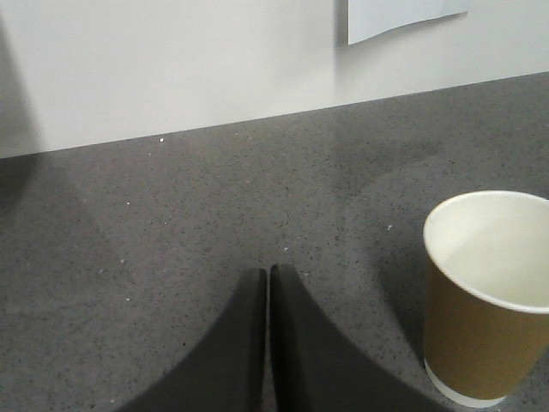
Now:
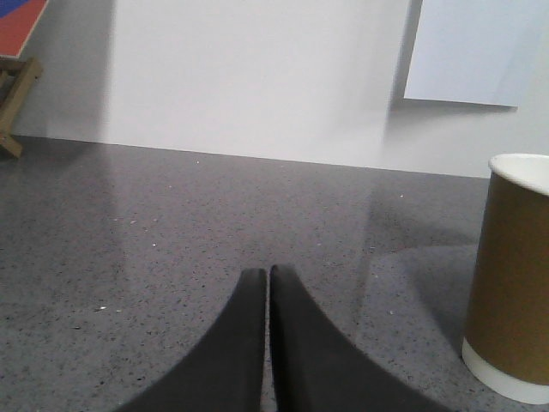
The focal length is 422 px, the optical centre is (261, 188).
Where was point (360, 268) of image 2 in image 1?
[328, 276]
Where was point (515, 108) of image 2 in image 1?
[465, 13]
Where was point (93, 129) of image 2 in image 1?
[28, 139]
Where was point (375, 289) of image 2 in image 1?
[344, 304]
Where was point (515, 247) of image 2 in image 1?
[458, 325]
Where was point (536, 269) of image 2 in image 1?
[478, 345]
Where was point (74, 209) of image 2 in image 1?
[40, 268]
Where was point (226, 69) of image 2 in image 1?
[148, 46]
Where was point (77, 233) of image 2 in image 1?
[52, 306]
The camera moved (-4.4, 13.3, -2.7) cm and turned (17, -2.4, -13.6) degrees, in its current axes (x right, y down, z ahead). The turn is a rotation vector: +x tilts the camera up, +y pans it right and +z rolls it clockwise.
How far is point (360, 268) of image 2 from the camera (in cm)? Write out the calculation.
In image 1: (328, 276)
Lens distortion: small
Corrected for the turn = (328, 276) rotated by (-17, 2.4, 13.6) degrees = (314, 438)
Shift in y = 438 - 268 = 170 px
Pixels from centre = 438 - 188 = 250 px
Depth = (focal length × move down - pixels from centre × move ahead) / shift = (422 × 13.3 - 250 × (-2.7)) / 170 = (5612.6 - (-675)) / 170 = 6287.6 / 170 = 37.0 cm
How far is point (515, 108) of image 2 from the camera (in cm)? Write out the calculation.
In image 1: (465, 13)
Lens distortion: small
Corrected for the turn = (465, 13) rotated by (-17, 2.4, 13.6) degrees = (495, 195)
Shift in y = 195 - 108 = 87 px
Pixels from centre = 195 - 188 = 7 px
Depth = (focal length × move down - pixels from centre × move ahead) / shift = (422 × 13.3 - 7 × (-2.7)) / 87 = (5612.6 - (-18.9)) / 87 = 5631.5 / 87 = 64.7 cm
